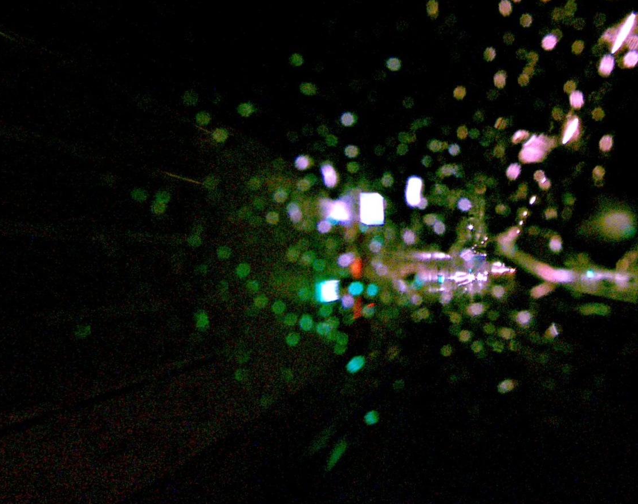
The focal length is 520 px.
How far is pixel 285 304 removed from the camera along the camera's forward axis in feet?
22.7

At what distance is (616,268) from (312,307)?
2072 cm

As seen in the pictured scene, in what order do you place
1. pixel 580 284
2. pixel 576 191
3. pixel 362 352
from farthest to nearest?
pixel 580 284 > pixel 576 191 > pixel 362 352

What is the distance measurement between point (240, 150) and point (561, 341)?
26.8ft

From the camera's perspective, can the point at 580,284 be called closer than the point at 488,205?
No

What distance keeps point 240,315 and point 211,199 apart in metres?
1.22

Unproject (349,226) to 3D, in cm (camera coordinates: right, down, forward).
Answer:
(57, -49, 1004)

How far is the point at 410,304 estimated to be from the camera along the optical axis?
58.3 ft

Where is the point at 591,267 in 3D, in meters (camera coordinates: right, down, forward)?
(16.71, 0.84, 29.56)

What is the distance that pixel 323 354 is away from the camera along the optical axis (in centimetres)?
830

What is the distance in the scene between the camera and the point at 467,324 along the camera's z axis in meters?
16.3

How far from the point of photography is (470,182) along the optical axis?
731 inches

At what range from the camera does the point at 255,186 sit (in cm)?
624

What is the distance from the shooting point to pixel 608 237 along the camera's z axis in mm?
24395

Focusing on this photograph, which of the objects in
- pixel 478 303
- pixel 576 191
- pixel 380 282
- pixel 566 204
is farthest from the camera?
pixel 478 303

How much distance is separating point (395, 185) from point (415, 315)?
575cm

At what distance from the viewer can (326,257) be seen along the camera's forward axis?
8.55 m

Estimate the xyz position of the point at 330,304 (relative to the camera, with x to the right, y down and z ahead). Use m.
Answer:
(0.20, 0.83, 8.55)

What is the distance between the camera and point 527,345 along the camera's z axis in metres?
10.7

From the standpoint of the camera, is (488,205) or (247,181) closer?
(247,181)

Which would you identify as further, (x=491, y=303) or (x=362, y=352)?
(x=491, y=303)

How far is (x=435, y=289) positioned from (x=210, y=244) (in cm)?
2342

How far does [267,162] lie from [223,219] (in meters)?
1.23
